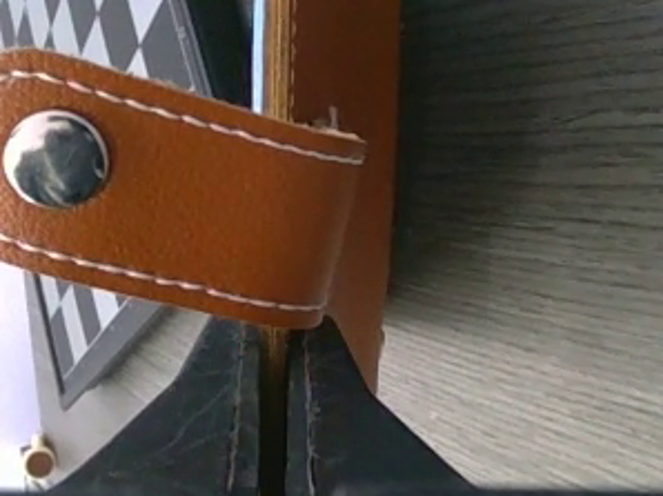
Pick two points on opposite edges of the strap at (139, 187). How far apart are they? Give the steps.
True size ~ 2.2 cm
Endpoints: (111, 290), (167, 86)
Size in the image = sqrt((167 - 111)**2 + (290 - 86)**2) = 212 px
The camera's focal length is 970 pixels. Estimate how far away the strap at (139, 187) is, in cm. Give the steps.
Depth = focal length * true size / size in the image = 970 * 2.2 / 212 = 10.1 cm
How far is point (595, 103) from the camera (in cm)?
18.6
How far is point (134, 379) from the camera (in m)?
0.492
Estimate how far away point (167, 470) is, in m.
0.086
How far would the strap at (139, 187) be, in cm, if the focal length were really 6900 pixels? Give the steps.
Depth = focal length * true size / size in the image = 6900 * 2.2 / 212 = 71.6 cm
